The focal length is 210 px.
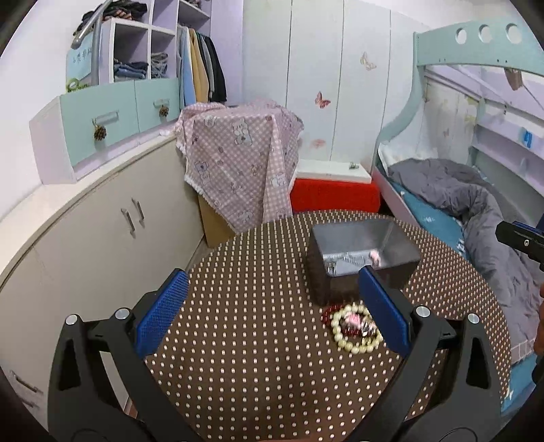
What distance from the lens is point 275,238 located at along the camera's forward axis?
363 millimetres

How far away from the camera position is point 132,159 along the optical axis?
608 mm

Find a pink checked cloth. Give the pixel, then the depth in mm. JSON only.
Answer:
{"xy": [238, 163], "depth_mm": 976}

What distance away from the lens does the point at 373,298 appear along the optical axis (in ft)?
0.280

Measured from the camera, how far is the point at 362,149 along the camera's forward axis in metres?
1.575

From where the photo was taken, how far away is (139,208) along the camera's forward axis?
25.67 inches

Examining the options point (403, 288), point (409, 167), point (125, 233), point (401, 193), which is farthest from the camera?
point (409, 167)

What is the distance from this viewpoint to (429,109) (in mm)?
1264

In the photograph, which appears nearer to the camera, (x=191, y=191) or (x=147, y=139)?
(x=147, y=139)

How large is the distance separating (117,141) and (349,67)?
155.6 cm

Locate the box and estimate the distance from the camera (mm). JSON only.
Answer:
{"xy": [360, 251], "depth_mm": 328}

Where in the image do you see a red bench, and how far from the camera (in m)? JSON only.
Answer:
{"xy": [335, 193], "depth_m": 1.435}

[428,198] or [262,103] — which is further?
[262,103]

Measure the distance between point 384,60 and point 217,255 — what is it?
5.781ft

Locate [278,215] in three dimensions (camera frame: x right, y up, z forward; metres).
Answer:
(0.026, -0.024, 0.995)

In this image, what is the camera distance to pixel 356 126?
1.485 meters

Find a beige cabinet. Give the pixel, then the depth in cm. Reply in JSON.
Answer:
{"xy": [102, 231], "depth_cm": 47.8}

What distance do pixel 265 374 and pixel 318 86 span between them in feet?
5.450

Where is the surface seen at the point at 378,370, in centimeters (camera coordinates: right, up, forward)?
(11.9, -18.0, 16.2)

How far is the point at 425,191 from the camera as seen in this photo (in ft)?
3.418

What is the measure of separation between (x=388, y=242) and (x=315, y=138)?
1.432 meters
